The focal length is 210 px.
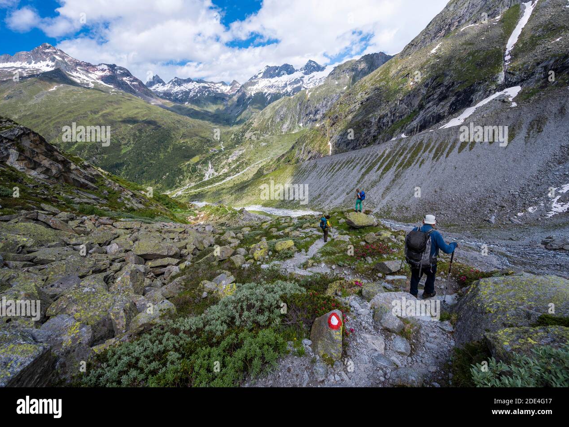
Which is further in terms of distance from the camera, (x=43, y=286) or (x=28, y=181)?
(x=28, y=181)

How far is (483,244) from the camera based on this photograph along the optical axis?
2150 cm

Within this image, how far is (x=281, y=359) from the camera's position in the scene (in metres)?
5.69

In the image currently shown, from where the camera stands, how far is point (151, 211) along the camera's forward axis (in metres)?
34.9

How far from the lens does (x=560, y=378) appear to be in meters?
3.42

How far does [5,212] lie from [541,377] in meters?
26.4

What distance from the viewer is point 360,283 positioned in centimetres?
975

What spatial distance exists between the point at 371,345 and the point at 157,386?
5533mm

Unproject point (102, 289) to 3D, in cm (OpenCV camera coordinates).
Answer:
(-726, 302, 857)

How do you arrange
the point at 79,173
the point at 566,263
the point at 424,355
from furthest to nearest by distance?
the point at 79,173, the point at 566,263, the point at 424,355

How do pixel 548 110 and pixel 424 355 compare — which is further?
pixel 548 110

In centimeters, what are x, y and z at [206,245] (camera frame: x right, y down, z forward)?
(-691, 287, 1903)

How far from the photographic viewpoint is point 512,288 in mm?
5981

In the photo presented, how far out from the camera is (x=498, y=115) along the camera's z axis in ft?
169

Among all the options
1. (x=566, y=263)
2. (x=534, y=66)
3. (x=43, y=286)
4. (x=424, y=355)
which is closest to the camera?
(x=424, y=355)

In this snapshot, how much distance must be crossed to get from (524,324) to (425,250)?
3.24 m

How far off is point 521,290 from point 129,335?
11.9 m

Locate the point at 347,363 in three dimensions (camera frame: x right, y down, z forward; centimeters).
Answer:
(161, 382, 546)

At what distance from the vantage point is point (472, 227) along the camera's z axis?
29.7 metres

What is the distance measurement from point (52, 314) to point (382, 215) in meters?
47.5

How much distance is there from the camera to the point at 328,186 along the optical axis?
77943mm

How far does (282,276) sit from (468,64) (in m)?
109

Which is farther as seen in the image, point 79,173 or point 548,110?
point 548,110
